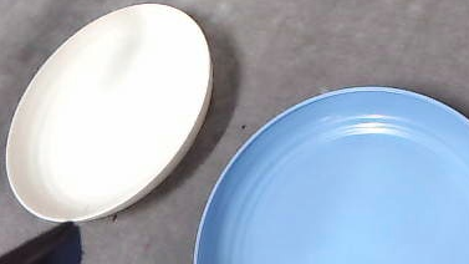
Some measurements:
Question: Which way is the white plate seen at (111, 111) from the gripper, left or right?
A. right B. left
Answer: B

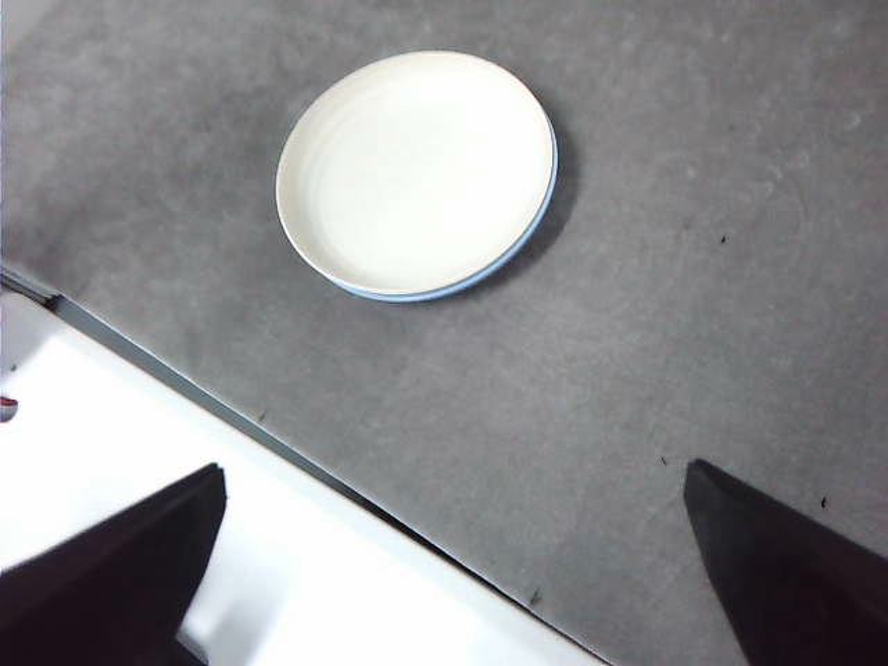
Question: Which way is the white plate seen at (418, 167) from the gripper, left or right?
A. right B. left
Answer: B

